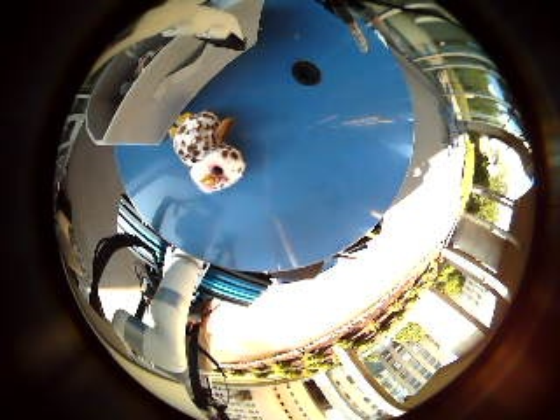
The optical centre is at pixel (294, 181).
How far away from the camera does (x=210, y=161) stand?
0.571ft

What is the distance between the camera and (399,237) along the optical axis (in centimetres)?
215.3

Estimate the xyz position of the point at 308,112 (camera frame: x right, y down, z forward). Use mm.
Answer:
(37, -186, 270)

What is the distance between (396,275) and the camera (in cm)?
270.4

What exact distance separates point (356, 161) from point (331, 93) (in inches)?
7.64

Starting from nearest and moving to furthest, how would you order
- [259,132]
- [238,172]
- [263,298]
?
[238,172]
[259,132]
[263,298]

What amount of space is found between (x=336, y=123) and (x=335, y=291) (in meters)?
2.607

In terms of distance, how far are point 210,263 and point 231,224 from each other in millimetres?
139

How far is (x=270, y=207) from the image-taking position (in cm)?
30.1

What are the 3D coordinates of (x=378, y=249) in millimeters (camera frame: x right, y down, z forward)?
(1544, 988, 1984)

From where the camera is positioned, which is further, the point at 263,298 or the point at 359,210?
the point at 263,298

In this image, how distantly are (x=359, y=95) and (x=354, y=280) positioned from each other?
108.41 inches

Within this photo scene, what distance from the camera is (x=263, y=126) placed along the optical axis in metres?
0.251

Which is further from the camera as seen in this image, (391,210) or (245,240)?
(391,210)

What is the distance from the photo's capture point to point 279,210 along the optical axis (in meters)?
0.310

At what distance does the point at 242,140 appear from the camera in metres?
0.246

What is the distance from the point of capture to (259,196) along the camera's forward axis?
288mm

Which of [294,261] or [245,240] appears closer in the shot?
[245,240]

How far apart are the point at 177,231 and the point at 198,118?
0.263 metres

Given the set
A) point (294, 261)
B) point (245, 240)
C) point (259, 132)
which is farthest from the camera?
point (294, 261)

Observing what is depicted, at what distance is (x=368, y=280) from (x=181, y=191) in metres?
3.284

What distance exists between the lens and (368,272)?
2103 mm

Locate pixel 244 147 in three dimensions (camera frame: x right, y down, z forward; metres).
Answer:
(-0.099, -0.094, 0.251)
